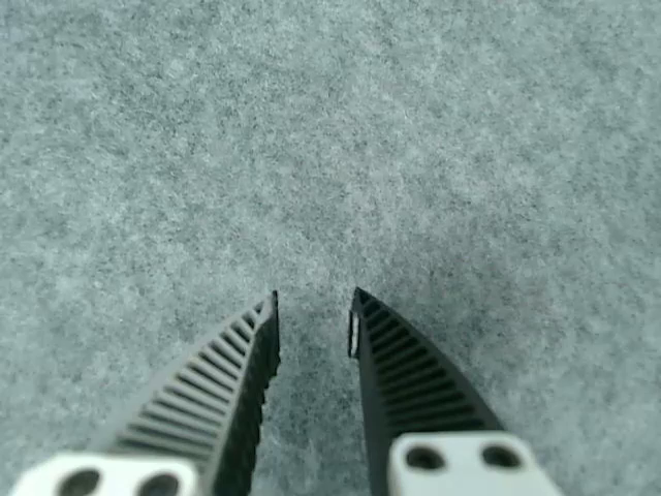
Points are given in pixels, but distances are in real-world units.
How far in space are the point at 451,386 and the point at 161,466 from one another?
0.06m

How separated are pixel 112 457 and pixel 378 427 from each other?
4.6 cm

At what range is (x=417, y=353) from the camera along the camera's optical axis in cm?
10.4

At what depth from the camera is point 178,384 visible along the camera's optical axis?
0.09 m

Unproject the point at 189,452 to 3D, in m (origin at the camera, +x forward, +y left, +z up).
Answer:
(0.078, 0.022, -0.035)

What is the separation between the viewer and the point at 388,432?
0.08 metres

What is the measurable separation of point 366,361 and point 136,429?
50 mm

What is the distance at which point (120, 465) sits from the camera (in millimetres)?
71

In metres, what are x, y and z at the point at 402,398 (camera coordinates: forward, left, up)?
(0.091, -0.015, -0.030)

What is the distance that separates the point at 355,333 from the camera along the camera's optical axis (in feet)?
0.41

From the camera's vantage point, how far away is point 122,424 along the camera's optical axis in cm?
8.3

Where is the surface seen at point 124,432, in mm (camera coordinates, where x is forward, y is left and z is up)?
(81, 34, -33)

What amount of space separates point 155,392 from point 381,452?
0.04 m

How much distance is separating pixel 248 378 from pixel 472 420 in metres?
0.05

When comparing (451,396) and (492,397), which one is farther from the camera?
(492,397)

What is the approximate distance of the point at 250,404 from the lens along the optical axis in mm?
103

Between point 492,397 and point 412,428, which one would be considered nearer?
point 412,428

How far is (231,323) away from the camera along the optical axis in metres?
0.11

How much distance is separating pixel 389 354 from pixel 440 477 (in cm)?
3.8

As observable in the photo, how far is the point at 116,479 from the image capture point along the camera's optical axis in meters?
0.07
